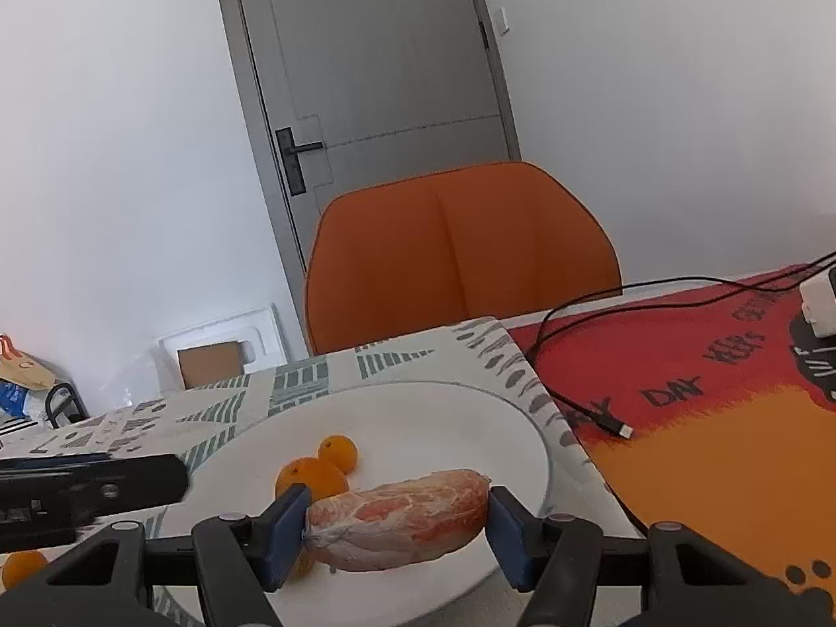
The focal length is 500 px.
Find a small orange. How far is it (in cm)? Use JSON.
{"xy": [337, 448], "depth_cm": 29.5}
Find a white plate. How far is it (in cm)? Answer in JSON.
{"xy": [410, 430], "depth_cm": 30.5}
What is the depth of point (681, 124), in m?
0.709
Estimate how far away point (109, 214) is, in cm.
148.5
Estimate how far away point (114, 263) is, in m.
1.551
